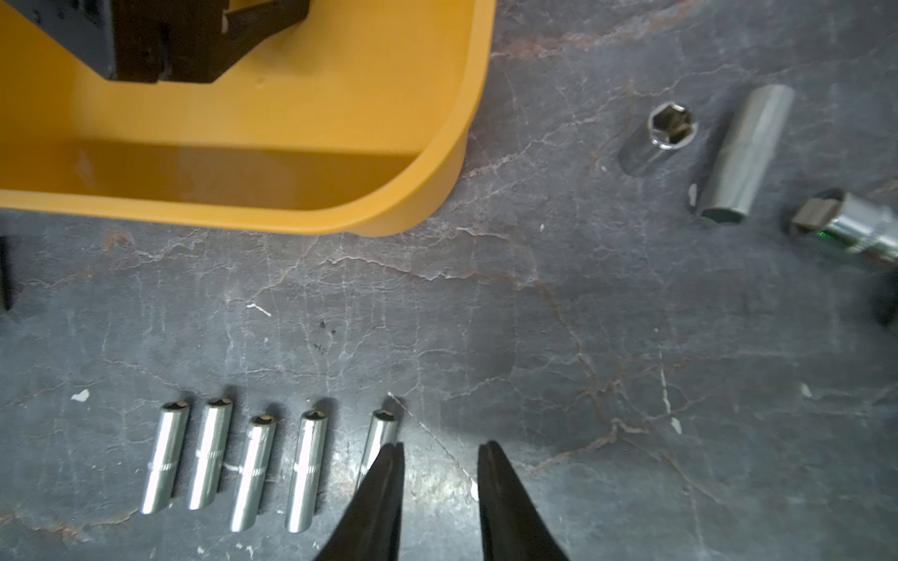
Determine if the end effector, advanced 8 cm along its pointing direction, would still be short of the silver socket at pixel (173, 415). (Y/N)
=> N
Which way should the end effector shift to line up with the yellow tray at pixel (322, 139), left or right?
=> left
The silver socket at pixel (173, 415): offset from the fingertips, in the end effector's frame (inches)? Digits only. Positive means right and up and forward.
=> [-5.2, -1.4, 1.8]
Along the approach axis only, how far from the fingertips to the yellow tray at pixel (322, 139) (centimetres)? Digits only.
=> 10.6
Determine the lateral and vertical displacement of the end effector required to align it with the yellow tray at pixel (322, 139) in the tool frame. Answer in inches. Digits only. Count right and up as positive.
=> [-2.4, 3.0]
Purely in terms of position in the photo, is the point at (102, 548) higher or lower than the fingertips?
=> lower
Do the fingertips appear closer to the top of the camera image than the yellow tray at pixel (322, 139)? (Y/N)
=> N
